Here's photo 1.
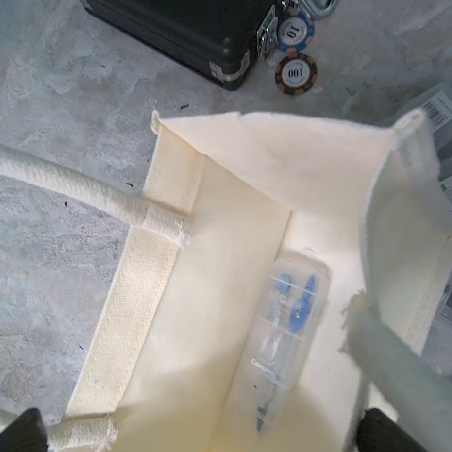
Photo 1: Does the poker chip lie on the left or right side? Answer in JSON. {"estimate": "right"}
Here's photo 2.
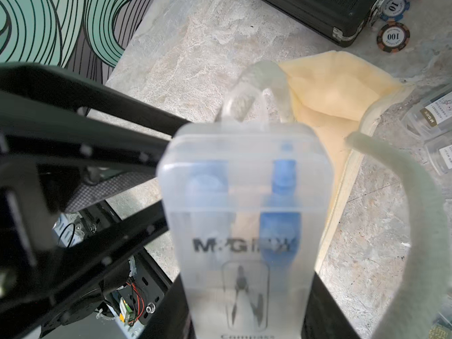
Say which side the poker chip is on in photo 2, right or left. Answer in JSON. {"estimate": "right"}
